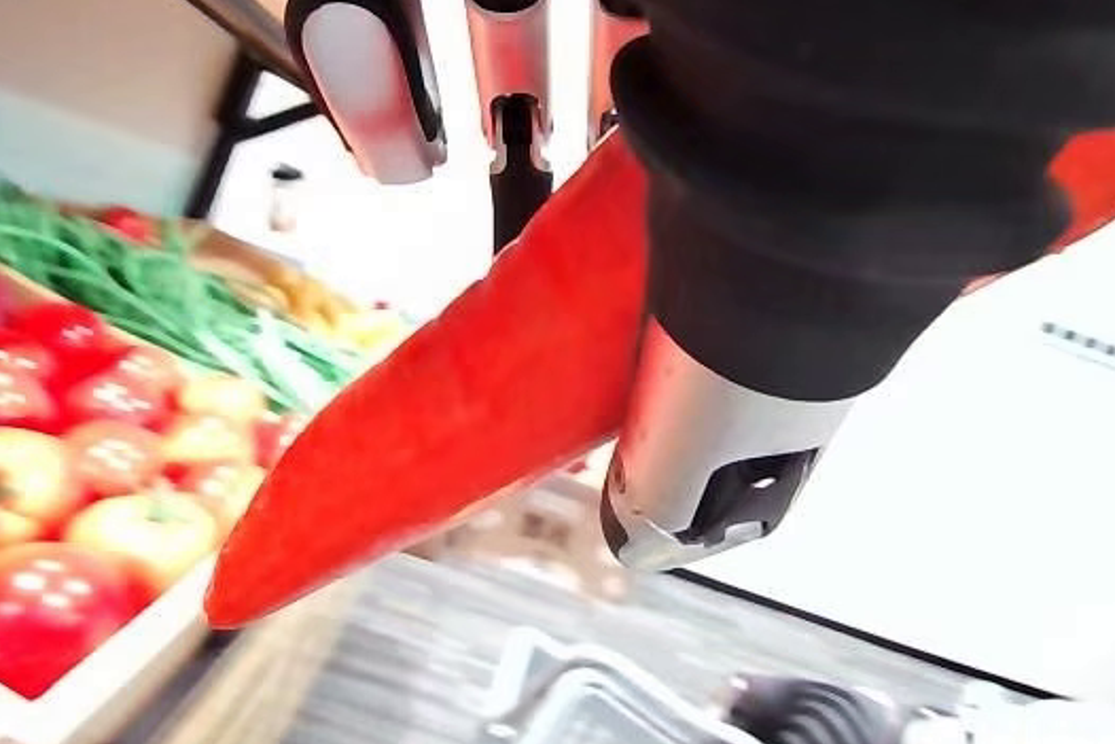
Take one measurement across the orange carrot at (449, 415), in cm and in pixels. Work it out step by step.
Real size ≈ 3.3 cm
Endpoints: (391, 355), (514, 483)
Size in pixels = √((514 − 391)² + (483 − 355)²) = 178 px
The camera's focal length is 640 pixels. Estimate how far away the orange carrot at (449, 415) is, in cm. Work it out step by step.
Depth = focal length × real size ÷ size in pixels = 640 × 3.3 ÷ 178 = 11.9 cm
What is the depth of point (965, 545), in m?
1.599
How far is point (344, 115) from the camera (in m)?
0.120
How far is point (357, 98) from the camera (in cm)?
11.7
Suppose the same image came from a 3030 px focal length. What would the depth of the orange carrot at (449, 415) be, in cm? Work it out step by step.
Depth = focal length × real size ÷ size in pixels = 3030 × 3.3 ÷ 178 = 56.2 cm
